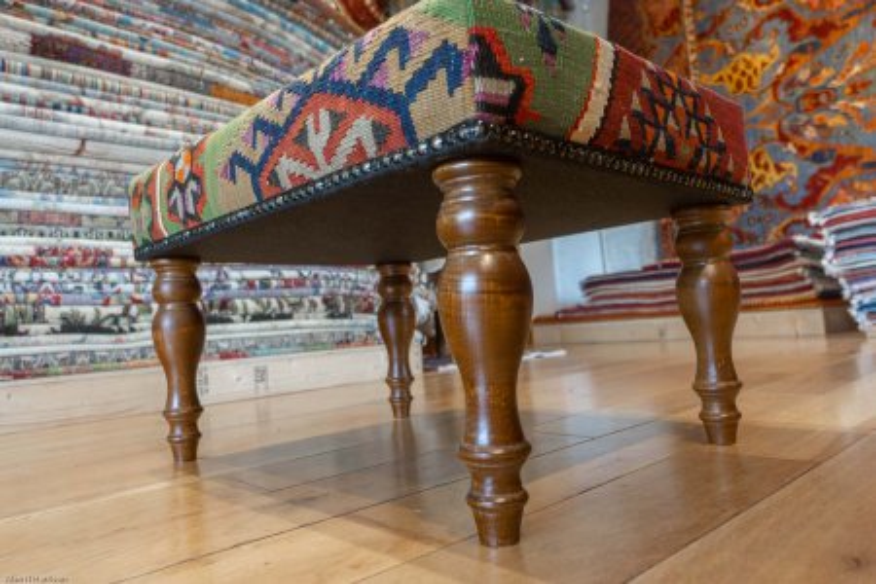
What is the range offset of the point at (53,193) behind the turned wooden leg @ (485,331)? approximately 0.83 m
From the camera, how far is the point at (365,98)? approximately 0.57 m
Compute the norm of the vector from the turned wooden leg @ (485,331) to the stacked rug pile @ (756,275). approximately 1.83 m
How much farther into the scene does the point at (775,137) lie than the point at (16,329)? approximately 1.14 m
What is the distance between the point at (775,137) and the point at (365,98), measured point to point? approximately 2.09 m
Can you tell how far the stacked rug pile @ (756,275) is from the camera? approximately 2.19 m
